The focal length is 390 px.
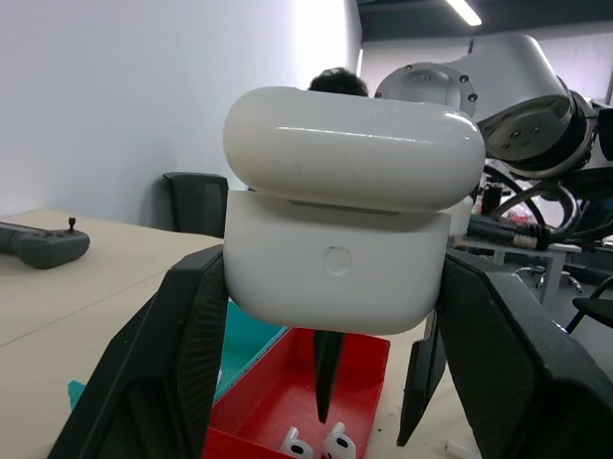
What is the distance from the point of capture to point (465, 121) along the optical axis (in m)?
0.078

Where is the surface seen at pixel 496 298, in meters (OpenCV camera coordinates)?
(0.034, 0.012, 0.070)

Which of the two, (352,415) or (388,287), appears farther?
(352,415)

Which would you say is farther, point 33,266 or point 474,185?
point 33,266

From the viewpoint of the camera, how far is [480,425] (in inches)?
2.79

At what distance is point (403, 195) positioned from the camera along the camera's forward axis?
0.253ft

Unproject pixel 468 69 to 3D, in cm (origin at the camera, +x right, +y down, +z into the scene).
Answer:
(8.9, -8.9, 21.6)

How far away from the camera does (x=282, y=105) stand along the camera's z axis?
77 millimetres

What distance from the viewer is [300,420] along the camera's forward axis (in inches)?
10.40

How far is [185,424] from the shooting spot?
0.216 ft

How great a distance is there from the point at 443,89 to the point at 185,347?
0.201 m

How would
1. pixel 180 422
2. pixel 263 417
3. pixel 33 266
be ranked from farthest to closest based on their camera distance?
pixel 33 266, pixel 263 417, pixel 180 422

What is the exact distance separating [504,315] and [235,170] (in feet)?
0.185

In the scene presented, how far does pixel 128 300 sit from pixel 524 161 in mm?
410

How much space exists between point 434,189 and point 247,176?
3.7 cm

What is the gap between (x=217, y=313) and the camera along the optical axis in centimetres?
8.5

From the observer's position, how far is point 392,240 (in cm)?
8.5

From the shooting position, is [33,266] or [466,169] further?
[33,266]

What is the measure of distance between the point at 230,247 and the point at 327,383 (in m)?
0.084

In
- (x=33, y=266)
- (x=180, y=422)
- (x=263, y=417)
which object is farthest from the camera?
(x=33, y=266)

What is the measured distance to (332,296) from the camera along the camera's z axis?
8.7 centimetres

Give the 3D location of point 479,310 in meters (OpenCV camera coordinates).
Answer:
(0.033, 0.015, 0.074)

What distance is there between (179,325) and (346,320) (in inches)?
1.47
